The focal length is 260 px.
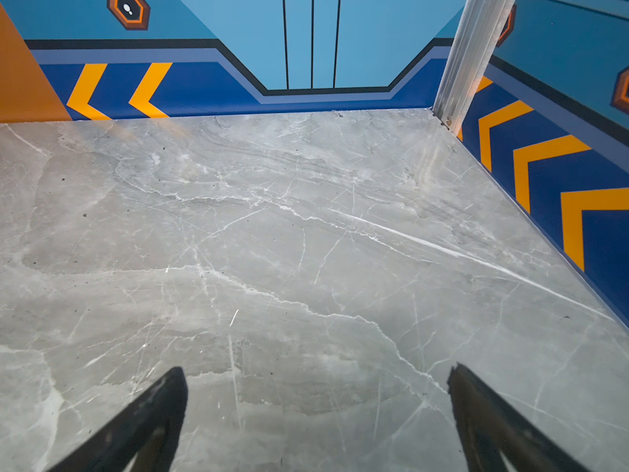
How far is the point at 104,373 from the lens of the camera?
16.7 centimetres

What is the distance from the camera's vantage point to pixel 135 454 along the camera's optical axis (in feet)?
0.239

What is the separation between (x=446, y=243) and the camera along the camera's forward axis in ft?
0.777

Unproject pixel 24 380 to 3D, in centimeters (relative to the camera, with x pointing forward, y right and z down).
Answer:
(16.3, -17.3, 8.1)

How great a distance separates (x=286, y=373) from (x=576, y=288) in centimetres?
23.5

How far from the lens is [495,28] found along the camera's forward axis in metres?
0.343

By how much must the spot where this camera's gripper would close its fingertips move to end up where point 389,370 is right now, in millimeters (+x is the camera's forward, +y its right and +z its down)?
(75, 47, 32)

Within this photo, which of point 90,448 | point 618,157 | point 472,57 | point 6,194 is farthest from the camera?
point 472,57

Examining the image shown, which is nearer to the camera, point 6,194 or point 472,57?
point 6,194

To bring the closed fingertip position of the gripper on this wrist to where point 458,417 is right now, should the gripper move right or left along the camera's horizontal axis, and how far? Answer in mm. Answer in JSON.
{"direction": "right", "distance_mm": 48}

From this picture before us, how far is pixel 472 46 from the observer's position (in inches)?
14.37

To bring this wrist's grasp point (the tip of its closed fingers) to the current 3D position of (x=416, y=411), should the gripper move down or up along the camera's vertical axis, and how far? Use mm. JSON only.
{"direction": "down", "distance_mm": 49}

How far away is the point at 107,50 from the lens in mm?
343

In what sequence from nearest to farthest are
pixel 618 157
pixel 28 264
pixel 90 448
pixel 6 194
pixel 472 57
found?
pixel 90 448 < pixel 28 264 < pixel 618 157 < pixel 6 194 < pixel 472 57

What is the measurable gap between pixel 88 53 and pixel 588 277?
2.105 ft

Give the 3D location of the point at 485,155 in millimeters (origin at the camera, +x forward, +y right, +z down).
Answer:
(394, 260, -115)

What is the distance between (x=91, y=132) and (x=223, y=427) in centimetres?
37.8

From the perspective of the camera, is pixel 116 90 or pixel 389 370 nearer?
pixel 389 370

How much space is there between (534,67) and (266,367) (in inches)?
16.40

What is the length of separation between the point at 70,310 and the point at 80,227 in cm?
8.2

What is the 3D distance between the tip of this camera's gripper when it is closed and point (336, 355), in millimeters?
85

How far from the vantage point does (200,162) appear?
1.004 feet

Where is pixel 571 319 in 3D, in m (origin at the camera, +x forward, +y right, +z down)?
(0.194, 0.189, 0.058)

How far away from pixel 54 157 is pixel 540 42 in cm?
57.1

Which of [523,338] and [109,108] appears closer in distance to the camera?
[523,338]

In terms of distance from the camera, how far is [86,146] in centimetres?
32.0

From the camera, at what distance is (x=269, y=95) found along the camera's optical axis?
0.409m
